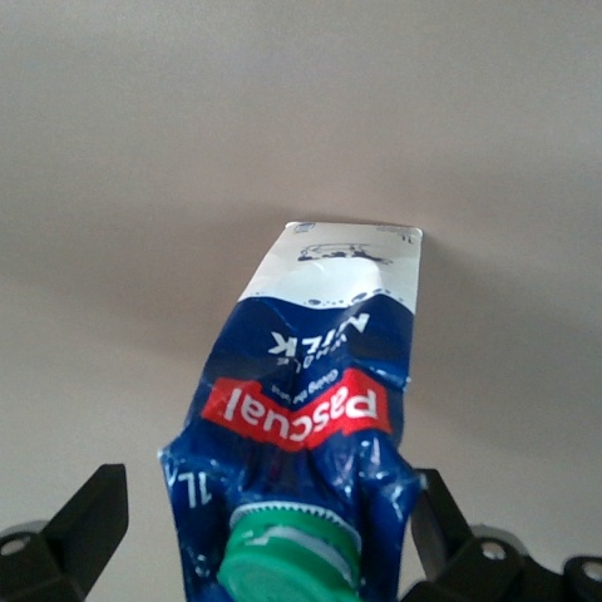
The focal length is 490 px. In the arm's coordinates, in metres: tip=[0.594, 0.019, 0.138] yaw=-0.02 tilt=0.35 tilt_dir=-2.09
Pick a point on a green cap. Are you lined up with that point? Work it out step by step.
Green cap: pixel (287, 554)
Where the gripper would land: (326, 308)
Offset right in the image ≈ 0.016 m (measured in the arm's xy plane; from this camera angle, the point appears left of the landing spot)
Offset up in the image ≈ 0.035 m (measured in the arm's xy plane; from this camera angle, the point appears below the landing spot)
Image right, in the arm's axes = (cos(yaw), sin(yaw)) = (cos(-0.02), sin(-0.02)) = (1.000, -0.020)
Image up, in the arm's axes = (-sin(yaw), cos(yaw)) = (0.020, 1.000)
Move = offset right × image right + offset up × image up = 0.016 × (1.000, -0.020) + 0.035 × (0.020, 1.000) = (0.017, 0.035) m
New position = tip + move = (0.594, 0.019) + (0.017, 0.035) = (0.611, 0.054) m
Distance to move = √(0.017² + 0.035²) = 0.039 m
Lined up (within 0.02 m)? 0.039 ≥ 0.02, so no
